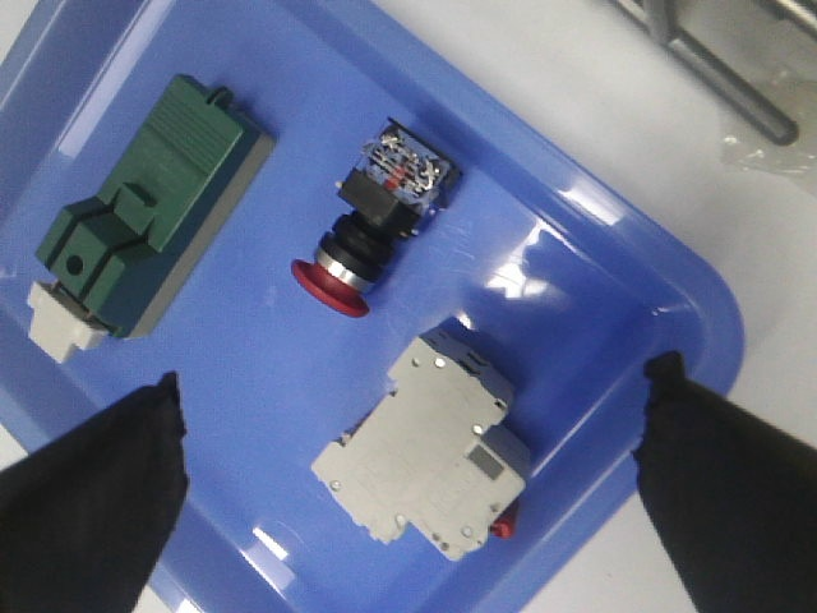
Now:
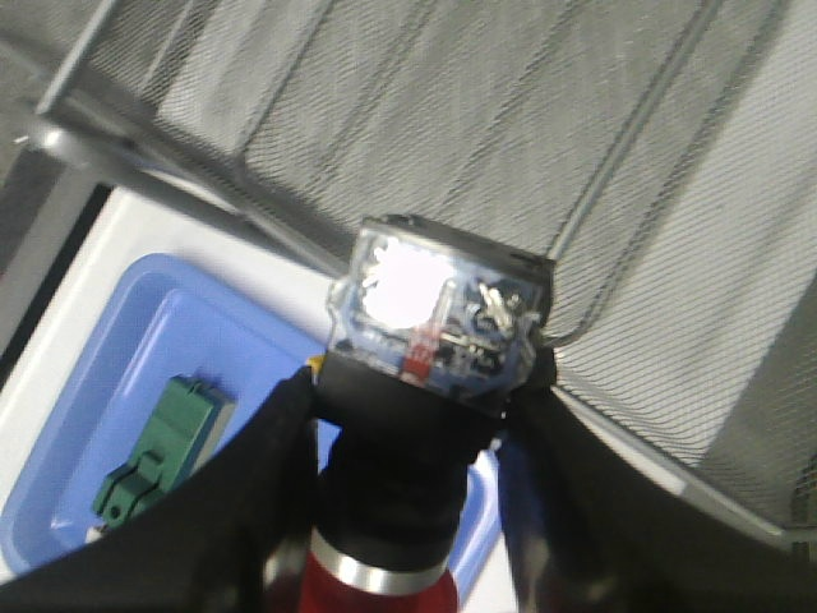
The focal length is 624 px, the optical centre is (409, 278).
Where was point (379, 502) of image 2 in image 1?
moved
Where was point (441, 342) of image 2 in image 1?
moved
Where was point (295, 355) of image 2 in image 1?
[395, 67]
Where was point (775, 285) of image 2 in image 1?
out of view
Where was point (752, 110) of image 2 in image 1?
out of view
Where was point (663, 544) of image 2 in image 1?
on the gripper
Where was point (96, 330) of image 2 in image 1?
out of view
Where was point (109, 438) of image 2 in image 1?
[72, 162]
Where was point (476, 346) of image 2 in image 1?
moved
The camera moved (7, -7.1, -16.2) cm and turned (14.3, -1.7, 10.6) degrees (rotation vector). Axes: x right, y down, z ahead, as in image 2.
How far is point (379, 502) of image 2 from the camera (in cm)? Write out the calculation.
In image 1: it moved, so can't triangulate
Estimated depth ~ 10.7 cm
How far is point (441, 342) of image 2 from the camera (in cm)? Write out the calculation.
In image 1: it moved, so can't triangulate
Estimated depth ~ 10.6 cm
